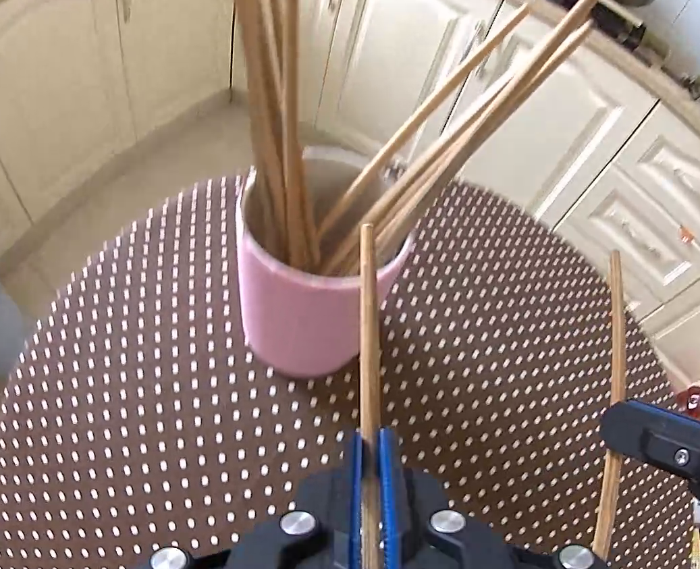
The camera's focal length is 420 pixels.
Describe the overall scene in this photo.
A kitchen with pale cabinets surrounds a round table covered in a dark brown cloth with white dots. A container of thin wooden sticks stands on the table. In the foreground, a black and blue gripper holds one stick upright, and another stick is by a similar black and blue part at the right.

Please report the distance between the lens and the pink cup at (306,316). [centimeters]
Around 18.9 centimeters.

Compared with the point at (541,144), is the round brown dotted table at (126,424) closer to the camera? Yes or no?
yes

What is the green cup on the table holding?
The cup is actually pink, and it holds several wooden chopsticks.

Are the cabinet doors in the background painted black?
No, they are cream-coloured.

